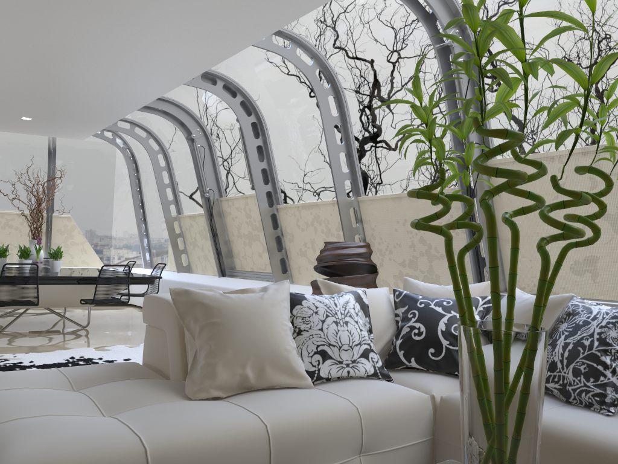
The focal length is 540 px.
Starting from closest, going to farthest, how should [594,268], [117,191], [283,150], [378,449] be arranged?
[378,449] → [594,268] → [283,150] → [117,191]

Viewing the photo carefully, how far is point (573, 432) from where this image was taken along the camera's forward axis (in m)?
2.04

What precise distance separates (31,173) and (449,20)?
8462mm

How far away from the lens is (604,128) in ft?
12.1

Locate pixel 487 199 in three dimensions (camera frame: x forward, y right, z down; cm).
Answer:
(120, 40, -7)

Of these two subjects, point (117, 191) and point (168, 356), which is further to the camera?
point (117, 191)

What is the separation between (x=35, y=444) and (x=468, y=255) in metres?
3.87

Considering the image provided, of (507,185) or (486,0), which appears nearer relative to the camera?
(507,185)

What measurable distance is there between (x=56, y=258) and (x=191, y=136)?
254 cm

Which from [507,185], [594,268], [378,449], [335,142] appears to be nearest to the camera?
[507,185]

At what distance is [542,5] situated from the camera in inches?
148

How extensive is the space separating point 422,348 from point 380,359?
0.25 metres

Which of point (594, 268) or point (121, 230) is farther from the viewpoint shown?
point (121, 230)

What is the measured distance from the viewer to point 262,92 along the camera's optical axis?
6.46 m

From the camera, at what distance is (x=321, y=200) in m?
6.18

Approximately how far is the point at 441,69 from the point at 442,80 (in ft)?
10.2

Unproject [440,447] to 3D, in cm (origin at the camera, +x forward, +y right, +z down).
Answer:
(248, 61, 100)

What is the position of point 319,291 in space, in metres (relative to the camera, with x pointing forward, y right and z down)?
(4.63, 0.09, 0.51)

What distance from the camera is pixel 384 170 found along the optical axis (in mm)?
5389

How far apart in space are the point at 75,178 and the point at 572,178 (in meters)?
8.97

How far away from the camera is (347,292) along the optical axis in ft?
9.82

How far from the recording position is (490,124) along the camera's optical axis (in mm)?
4354

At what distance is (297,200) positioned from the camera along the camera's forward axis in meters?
6.65
